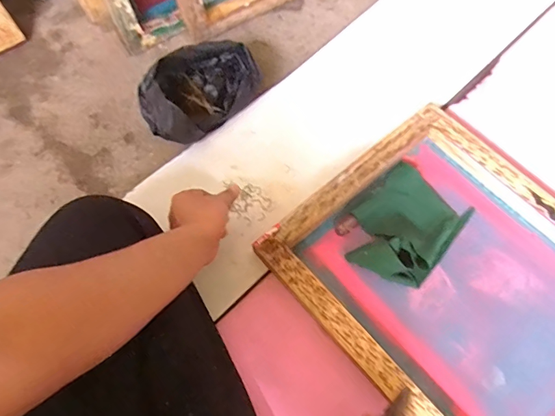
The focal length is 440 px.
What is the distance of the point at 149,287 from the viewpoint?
0.448 meters

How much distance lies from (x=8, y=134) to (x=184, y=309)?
0.451 metres

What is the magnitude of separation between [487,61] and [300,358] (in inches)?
23.21

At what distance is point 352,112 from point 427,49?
0.188 metres

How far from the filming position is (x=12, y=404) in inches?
12.43

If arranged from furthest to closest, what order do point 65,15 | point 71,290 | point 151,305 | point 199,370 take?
point 65,15 → point 199,370 → point 151,305 → point 71,290

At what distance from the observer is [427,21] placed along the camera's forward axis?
2.589 feet

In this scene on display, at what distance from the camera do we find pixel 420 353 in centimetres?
57.8

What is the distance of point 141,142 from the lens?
73.6 centimetres

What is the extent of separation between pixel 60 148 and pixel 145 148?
144mm

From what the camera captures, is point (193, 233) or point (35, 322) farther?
point (193, 233)

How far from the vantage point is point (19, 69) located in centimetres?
79.4

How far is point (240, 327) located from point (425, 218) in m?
0.307

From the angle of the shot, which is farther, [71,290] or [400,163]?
[400,163]

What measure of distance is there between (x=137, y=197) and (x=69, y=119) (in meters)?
0.216

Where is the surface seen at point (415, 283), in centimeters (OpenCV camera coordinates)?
(19.4, 10.5, 61.3)

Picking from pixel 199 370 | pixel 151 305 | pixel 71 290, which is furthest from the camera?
pixel 199 370

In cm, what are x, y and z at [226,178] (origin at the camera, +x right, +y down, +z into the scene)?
(-8.0, -4.7, 68.7)

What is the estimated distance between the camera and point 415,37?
30.79 inches

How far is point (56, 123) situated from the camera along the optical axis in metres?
0.754

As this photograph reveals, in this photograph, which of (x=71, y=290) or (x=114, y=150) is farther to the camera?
(x=114, y=150)

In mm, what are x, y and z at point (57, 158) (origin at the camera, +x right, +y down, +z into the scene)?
(-365, -81, 724)

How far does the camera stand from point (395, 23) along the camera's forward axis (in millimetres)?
789
